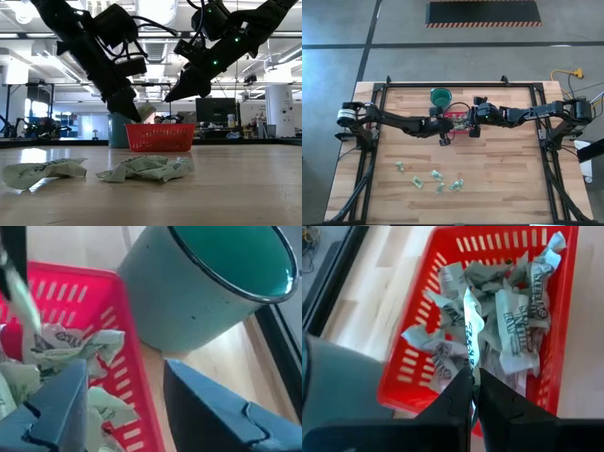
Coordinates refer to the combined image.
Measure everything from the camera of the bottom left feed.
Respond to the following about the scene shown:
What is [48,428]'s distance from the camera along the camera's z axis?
6.4cm

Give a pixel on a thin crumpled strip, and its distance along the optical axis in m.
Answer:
(24, 308), 0.157 m

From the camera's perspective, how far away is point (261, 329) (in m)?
0.37

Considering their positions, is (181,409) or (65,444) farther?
(181,409)

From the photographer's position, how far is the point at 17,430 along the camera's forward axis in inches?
2.43

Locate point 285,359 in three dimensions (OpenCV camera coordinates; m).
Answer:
(0.124, 0.018, 0.344)

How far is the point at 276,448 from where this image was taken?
0.06 m

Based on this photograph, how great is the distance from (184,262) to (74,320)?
0.274 feet

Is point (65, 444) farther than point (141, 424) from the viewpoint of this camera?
No

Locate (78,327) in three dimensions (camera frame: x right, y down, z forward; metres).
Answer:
(-0.052, -0.008, 0.238)

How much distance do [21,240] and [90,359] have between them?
81mm

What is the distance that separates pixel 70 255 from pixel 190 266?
121mm

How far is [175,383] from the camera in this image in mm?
106

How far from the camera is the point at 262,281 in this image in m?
0.26

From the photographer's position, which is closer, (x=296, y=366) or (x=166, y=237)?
(x=166, y=237)

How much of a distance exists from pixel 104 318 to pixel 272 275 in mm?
124

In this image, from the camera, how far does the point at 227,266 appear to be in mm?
273

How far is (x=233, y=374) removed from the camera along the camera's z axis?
1.027ft
